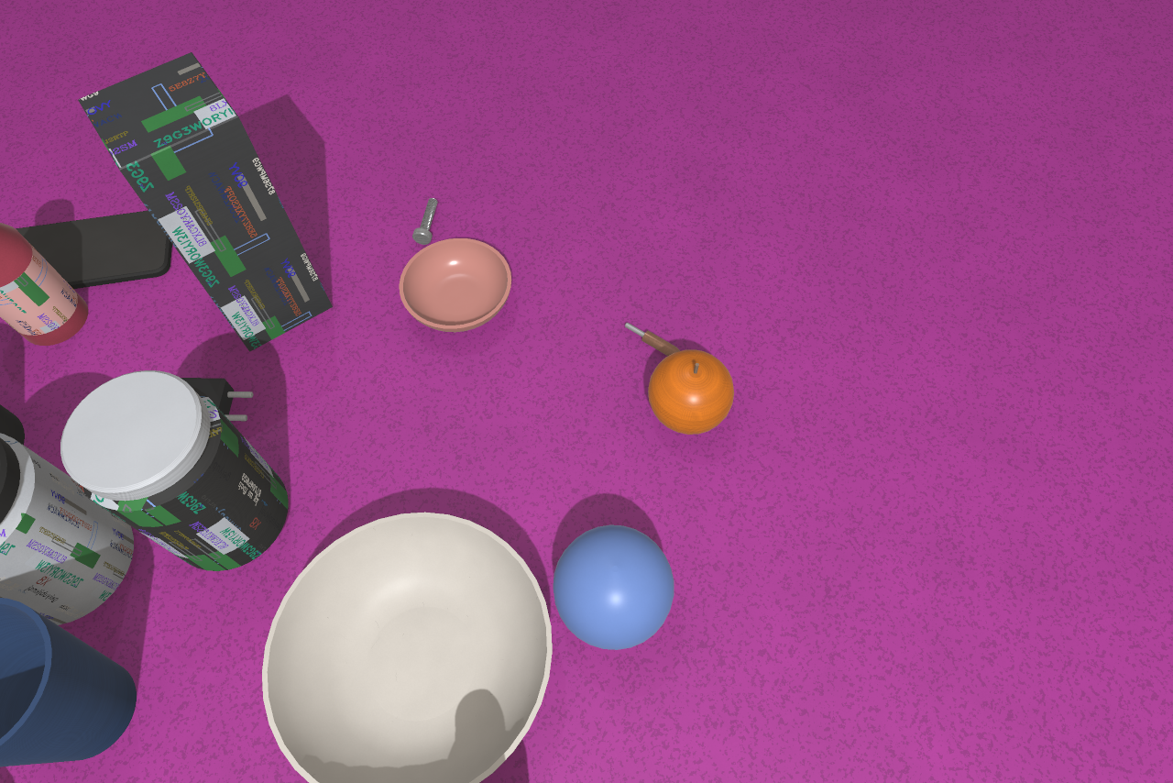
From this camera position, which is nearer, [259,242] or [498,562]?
[498,562]

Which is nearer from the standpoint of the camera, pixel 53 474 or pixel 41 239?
pixel 53 474

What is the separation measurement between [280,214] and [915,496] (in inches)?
18.59

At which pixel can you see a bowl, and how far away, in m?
[455, 284], 0.630 m

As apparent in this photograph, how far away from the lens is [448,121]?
0.724 metres

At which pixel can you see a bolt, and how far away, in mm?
(425, 225), 651 mm

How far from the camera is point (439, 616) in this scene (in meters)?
0.504

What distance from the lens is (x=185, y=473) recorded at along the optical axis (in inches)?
16.54

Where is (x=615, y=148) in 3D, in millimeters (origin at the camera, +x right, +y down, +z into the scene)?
(26, -218, 707)

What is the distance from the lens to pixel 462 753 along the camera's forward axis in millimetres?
454

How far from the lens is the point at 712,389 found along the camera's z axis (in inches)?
20.80

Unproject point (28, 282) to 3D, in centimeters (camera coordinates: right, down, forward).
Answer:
(-39.6, -7.7, 56.0)

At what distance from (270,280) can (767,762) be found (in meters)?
0.457

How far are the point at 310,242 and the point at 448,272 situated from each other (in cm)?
12.4

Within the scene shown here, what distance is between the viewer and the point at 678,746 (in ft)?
1.542

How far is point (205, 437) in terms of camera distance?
1.405 ft

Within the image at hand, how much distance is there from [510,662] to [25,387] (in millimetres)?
424

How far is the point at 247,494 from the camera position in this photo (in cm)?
47.7
